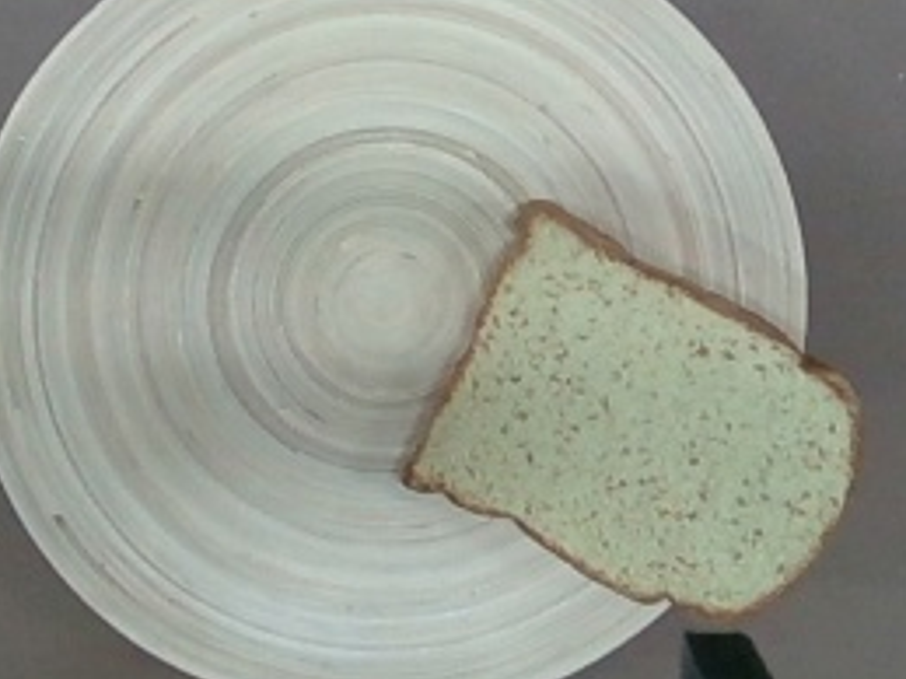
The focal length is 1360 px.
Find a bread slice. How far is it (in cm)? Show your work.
Location: (620, 411)
Opposite edges: (473, 342), (833, 522)
Apparent size = sqrt((833 - 473)^2 + (522 - 342)^2) = 402 px
True size ≈ 13.7 cm
Distance = focal length * true size / apparent size = 1360 * 13.7 / 402 = 46.3 cm
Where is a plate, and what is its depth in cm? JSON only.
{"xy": [257, 183], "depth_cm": 49.7}
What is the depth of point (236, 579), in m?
0.509
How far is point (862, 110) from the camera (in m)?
0.506
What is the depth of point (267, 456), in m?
0.513
